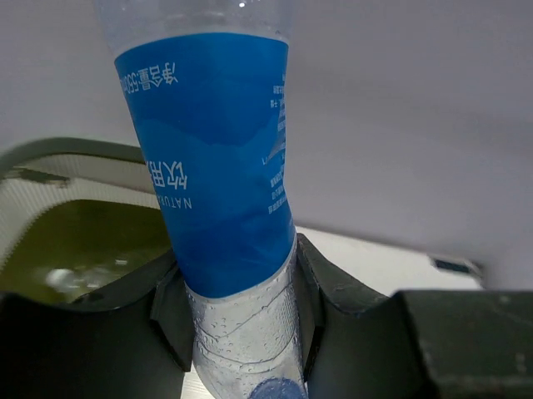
<question>How far the fingers are from the blue-labelled plastic bottle near <212, 166>? Answer in a sentence.</question>
<answer>The gap between the jaw tips and the blue-labelled plastic bottle near <212, 166> is about 6 cm.</answer>
